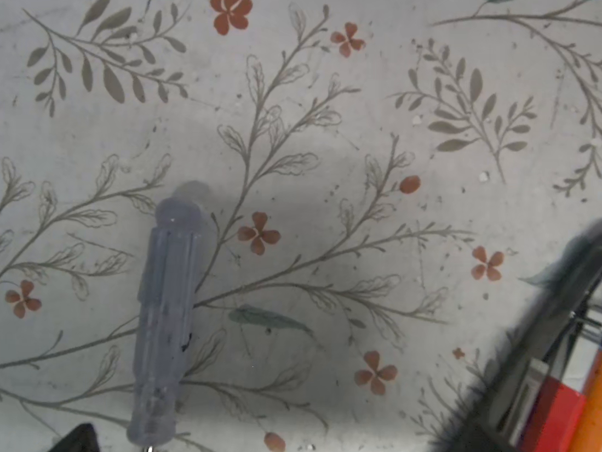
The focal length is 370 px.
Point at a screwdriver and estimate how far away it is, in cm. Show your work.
Location: (167, 282)
Edges: (135, 377), (179, 382)
Span in the image = √((179 - 135)² + (382 - 377)²) = 44 px
True span ≈ 1.6 cm
Depth = focal length · true span / span in the image = 370 · 1.6 / 44 = 13.5 cm
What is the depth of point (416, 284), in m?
0.134
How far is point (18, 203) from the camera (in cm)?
13.5
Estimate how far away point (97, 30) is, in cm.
13.9
